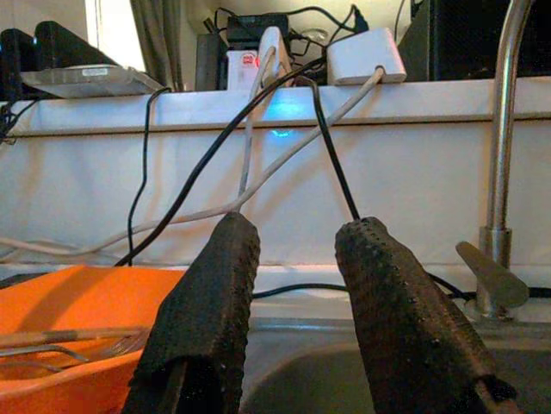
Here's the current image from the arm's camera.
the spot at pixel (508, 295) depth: 29.0 cm.
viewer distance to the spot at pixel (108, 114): 38.9 cm.
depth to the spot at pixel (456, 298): 36.0 cm.
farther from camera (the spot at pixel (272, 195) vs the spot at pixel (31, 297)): The spot at pixel (272, 195).
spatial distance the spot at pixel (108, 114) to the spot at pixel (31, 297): 20.7 cm.
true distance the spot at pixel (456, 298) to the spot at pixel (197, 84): 39.0 cm.
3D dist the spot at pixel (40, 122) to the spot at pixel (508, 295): 51.1 cm.
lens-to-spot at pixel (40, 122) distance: 39.9 cm.
